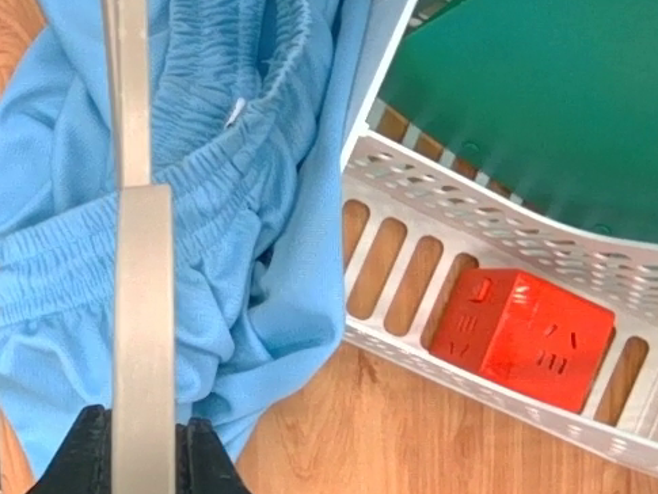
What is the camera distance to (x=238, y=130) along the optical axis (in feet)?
1.217

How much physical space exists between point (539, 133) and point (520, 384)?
0.121 meters

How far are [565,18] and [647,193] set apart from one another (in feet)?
0.444

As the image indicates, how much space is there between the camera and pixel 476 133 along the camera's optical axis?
1.545 feet

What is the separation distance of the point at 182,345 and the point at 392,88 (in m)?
0.176

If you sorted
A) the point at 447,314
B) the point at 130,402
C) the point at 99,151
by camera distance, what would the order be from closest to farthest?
the point at 130,402 → the point at 99,151 → the point at 447,314

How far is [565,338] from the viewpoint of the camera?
46.2cm

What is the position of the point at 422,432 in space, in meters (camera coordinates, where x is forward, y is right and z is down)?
(0.508, 0.051, 0.106)

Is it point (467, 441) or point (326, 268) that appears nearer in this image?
point (326, 268)

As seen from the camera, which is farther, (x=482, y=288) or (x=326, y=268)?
(x=482, y=288)

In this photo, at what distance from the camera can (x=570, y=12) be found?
33.9 centimetres

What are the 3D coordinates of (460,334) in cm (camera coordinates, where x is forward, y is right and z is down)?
(47.7, 6.6, 4.7)

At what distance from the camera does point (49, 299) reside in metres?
0.377

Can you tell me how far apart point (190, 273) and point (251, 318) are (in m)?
0.037

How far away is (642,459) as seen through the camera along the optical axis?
419mm

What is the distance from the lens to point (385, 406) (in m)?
0.501

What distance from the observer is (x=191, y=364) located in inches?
14.99

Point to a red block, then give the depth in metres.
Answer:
[520,334], 0.454 metres
